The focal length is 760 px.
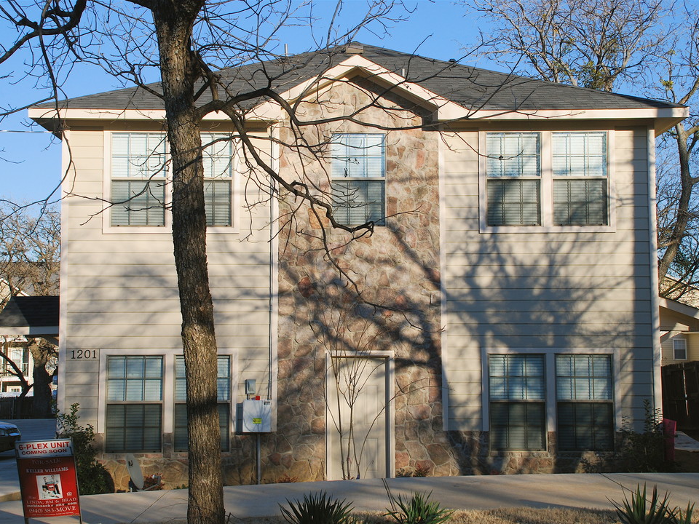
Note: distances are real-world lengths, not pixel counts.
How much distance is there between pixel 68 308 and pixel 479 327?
6.23m

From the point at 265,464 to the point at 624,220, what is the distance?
6.59m

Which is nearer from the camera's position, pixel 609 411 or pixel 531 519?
pixel 531 519

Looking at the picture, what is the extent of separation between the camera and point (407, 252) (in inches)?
455

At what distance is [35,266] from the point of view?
1418 inches

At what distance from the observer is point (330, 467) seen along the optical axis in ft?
36.7

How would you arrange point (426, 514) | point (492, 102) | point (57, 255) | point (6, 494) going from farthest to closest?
point (57, 255), point (492, 102), point (6, 494), point (426, 514)

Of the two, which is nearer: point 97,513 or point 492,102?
point 97,513

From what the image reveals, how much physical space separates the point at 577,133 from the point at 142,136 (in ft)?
22.2

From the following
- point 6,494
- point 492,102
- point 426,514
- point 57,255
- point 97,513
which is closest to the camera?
point 426,514

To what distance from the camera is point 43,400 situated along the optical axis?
3855cm

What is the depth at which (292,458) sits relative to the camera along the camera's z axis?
1118 centimetres

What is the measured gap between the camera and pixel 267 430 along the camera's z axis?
11.0 metres

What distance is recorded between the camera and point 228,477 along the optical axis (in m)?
11.1

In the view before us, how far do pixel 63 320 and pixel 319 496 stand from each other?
5292 millimetres

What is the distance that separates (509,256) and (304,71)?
14.8 feet

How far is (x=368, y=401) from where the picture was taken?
37.6ft

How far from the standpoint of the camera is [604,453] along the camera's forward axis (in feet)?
36.9

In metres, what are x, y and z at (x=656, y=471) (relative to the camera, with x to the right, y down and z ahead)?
(4.40, 3.00, 10.88)

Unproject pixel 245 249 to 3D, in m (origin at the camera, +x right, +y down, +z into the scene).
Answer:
(-1.59, -0.19, 11.48)

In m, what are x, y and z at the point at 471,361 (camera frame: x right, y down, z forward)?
(1.84, 1.50, 11.42)

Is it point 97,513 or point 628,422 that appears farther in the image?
point 628,422

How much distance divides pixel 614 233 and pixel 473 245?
2175 millimetres
